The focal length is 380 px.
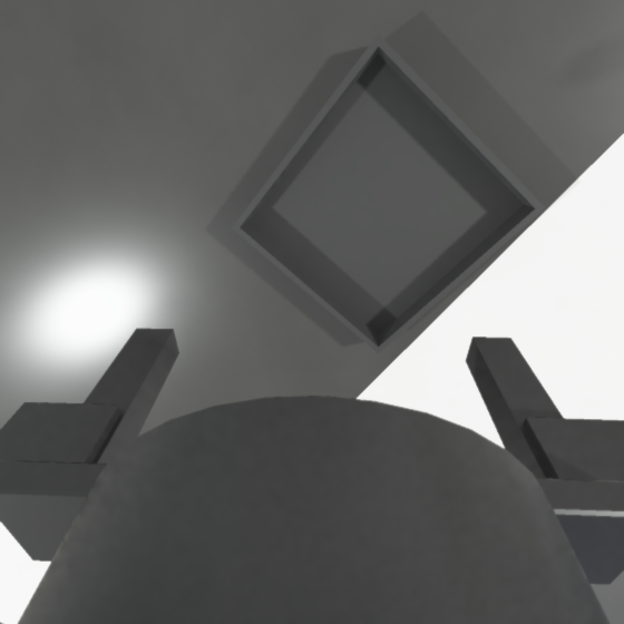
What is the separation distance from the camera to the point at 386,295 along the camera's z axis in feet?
0.769

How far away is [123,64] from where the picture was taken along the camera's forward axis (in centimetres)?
20.7

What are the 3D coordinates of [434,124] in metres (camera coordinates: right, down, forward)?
(0.062, -0.095, 0.195)

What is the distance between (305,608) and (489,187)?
8.56 inches

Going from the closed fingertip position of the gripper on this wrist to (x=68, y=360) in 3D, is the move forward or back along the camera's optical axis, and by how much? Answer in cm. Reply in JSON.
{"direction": "forward", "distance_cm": 18.3}

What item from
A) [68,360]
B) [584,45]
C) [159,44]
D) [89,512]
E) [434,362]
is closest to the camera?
[89,512]

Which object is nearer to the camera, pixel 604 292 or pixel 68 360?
pixel 604 292

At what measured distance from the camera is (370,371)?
0.855ft

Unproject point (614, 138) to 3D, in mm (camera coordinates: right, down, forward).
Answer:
(149, -85, 189)

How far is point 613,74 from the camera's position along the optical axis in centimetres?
17.9

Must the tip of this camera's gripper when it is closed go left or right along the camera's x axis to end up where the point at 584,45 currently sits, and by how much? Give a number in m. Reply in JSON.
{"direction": "right", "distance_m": 0.123}

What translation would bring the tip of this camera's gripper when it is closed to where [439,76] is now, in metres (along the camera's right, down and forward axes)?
(0.060, -0.126, 0.078)

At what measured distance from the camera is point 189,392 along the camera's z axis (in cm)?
29.0

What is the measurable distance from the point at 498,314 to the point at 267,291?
143mm

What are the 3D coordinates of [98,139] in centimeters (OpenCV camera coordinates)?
(-12.5, -10.1, 22.5)

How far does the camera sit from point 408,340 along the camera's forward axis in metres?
0.247

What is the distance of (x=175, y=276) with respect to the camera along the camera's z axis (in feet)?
0.830

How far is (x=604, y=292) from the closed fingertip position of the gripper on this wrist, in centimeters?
19.7

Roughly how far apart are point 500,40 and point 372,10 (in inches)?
2.44

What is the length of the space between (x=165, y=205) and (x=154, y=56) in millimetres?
77

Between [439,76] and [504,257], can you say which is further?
[504,257]

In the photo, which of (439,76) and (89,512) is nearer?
(89,512)

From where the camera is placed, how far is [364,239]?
8.77 inches

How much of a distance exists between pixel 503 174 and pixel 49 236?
10.84 inches

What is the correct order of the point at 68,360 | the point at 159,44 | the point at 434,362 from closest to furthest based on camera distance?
the point at 159,44 → the point at 434,362 → the point at 68,360

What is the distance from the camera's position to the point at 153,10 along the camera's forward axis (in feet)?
0.640
